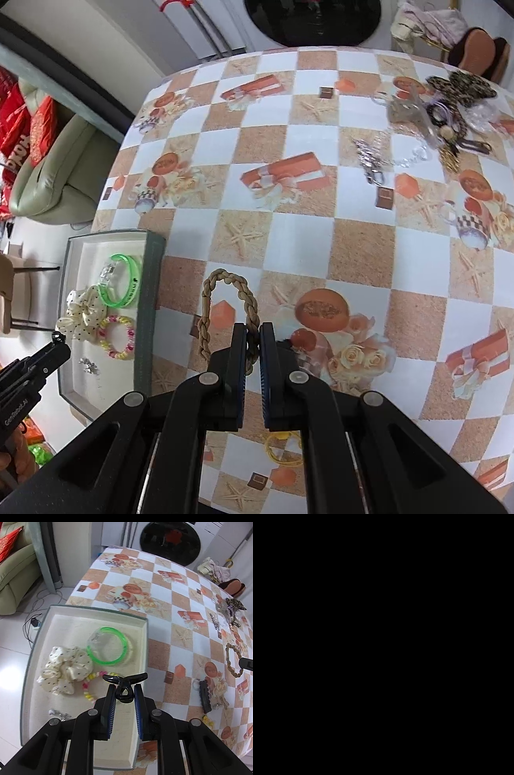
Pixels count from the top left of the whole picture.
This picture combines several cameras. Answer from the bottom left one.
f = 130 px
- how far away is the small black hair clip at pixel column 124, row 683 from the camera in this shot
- 0.116 meters.
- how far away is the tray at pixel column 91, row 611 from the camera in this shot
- 0.248 meters.
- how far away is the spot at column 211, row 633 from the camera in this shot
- 0.327 meters.
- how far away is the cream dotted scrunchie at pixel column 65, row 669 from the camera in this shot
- 0.197 meters.
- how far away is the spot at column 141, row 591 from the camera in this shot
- 0.328 meters.
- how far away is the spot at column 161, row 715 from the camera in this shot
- 0.073 meters.
